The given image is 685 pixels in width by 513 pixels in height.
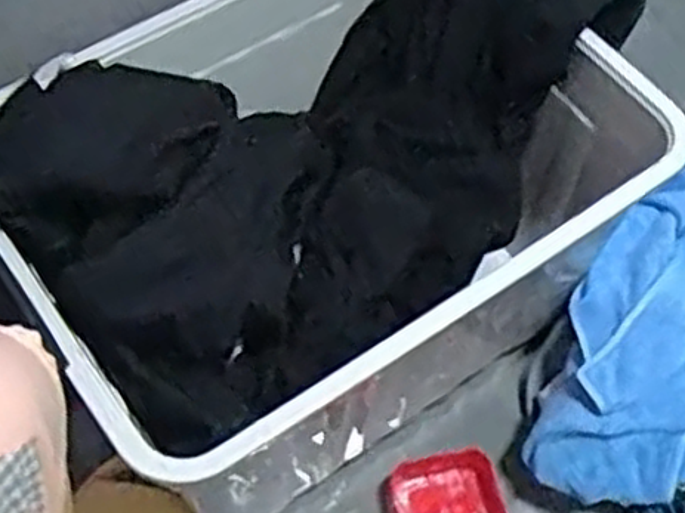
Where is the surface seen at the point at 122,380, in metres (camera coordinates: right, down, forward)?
(-0.141, 0.079, 0.660)

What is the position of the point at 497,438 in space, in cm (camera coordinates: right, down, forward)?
(14.2, 16.5, 92.2)

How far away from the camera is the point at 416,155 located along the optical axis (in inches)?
30.15

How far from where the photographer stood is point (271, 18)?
0.806 metres

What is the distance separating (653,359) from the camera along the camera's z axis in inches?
30.37

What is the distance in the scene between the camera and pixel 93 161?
2.117 feet

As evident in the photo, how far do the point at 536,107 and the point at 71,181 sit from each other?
33.7cm

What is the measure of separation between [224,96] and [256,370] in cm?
18.4

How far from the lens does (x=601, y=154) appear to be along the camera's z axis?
0.763 m

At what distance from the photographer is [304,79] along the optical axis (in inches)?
33.96

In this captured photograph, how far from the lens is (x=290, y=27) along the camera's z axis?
2.694 ft

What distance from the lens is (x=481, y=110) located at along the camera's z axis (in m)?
0.769

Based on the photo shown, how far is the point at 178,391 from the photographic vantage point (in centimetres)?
67.4

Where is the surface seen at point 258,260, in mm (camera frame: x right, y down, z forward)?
(-54, 3, 665)
